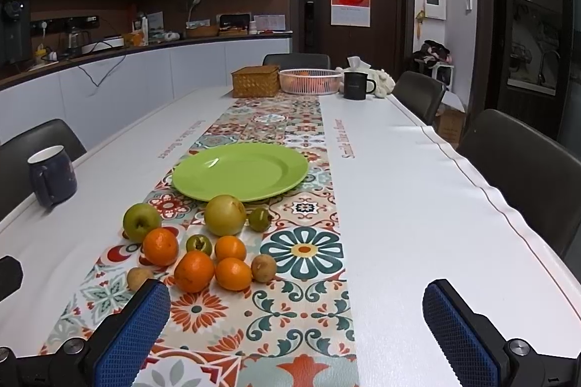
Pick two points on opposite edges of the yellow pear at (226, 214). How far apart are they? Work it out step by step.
Actual size: about 5.0 cm
Edge pixels: (203, 218), (246, 212)
Apparent size = sqrt((246 - 203)^2 + (218 - 212)^2) = 43 px
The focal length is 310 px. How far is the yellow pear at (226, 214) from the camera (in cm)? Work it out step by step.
Depth = focal length * actual size / apparent size = 310 * 5.0 / 43 = 36.0 cm
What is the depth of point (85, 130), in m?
1.161
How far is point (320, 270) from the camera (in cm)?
30.9
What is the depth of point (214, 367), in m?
0.205
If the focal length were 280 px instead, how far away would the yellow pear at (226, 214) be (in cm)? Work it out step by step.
Depth = focal length * actual size / apparent size = 280 * 5.0 / 43 = 32.6 cm
